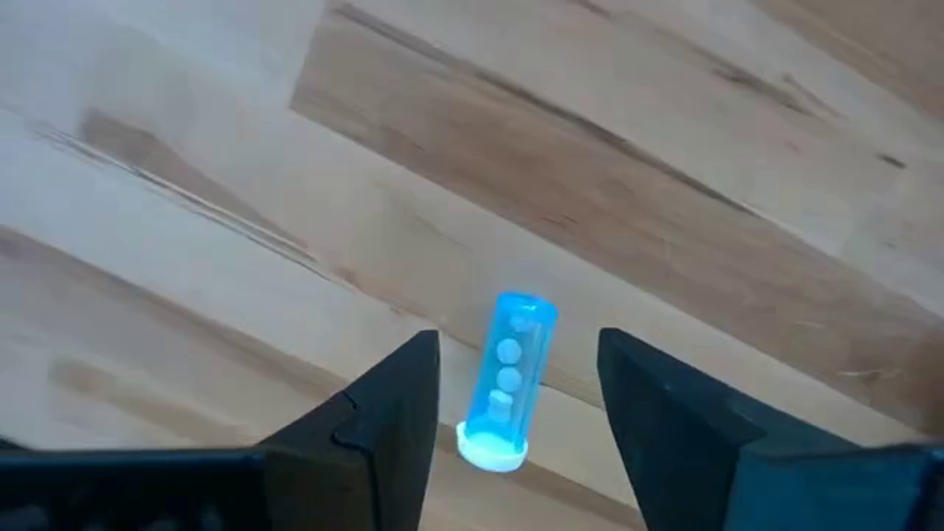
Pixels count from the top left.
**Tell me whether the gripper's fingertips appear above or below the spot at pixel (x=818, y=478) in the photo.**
Above

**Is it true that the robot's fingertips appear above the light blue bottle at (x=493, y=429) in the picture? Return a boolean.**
True

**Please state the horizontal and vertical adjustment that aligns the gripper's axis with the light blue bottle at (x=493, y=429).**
0.6 centimeters to the left; 6.3 centimeters down

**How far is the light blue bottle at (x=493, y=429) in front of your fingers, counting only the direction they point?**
Roughly 4.9 centimeters

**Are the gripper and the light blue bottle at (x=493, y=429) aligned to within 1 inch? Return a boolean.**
False

